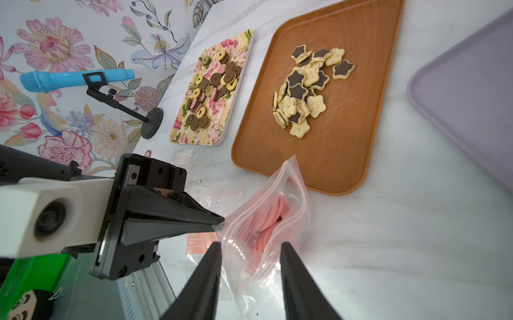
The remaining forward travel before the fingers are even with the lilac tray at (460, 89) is fourteen centimetres.
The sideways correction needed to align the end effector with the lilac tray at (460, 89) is twenty-two centimetres right.
